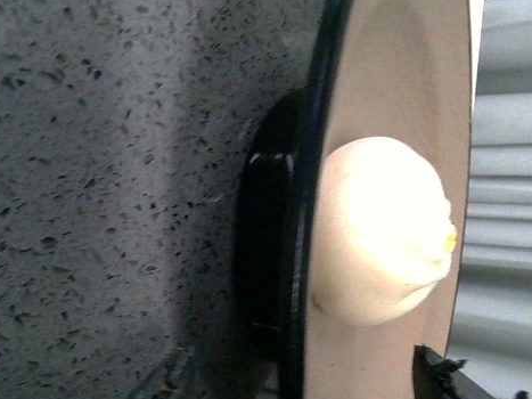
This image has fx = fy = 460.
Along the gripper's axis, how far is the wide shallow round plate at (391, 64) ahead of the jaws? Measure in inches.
around 4.6 inches

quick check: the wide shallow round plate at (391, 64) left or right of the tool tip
right

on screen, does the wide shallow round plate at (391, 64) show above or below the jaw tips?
above

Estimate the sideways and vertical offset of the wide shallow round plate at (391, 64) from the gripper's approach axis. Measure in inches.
right 1.7 inches, up 1.8 inches

